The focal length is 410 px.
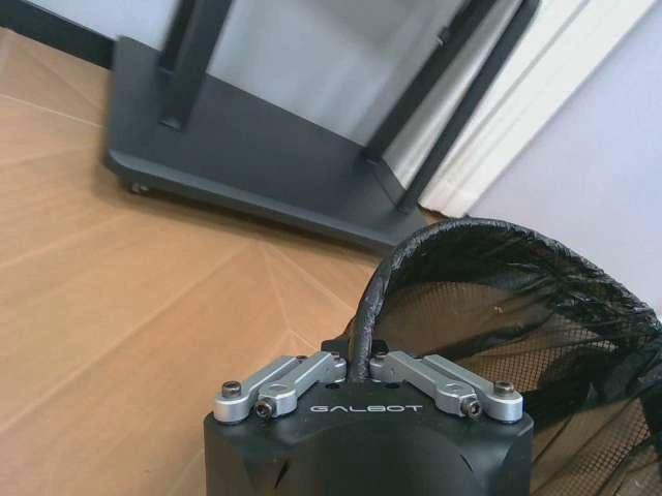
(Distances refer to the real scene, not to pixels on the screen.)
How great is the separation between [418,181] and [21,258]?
71.6cm

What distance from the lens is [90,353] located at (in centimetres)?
40.6

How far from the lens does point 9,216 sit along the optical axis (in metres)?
0.464

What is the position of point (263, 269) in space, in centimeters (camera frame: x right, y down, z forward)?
(-11.2, 2.3, 65.5)

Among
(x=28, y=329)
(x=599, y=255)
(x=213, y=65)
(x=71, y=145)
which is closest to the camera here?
(x=28, y=329)

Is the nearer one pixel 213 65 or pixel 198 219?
pixel 198 219

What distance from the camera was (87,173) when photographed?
0.583 m

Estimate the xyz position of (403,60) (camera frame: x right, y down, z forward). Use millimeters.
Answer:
(182, -500, 1043)

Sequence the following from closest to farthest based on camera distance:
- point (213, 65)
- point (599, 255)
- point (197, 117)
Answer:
point (197, 117)
point (213, 65)
point (599, 255)

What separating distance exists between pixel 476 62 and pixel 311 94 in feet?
1.318

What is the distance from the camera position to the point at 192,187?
1.857 feet

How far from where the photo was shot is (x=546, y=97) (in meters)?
1.095

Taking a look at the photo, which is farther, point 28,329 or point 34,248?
point 34,248

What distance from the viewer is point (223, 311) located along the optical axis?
0.546 meters

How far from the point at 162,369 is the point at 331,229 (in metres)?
0.374

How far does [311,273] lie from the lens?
0.723 metres

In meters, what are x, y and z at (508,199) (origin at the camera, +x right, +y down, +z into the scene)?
(0.543, -0.170, 1.259)

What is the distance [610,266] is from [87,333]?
1.129 metres

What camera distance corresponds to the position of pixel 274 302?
615mm

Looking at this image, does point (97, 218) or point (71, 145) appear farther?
point (71, 145)

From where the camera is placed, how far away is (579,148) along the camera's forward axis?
43.95 inches

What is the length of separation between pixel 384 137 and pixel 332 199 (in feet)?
1.131

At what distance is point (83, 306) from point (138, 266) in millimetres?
92
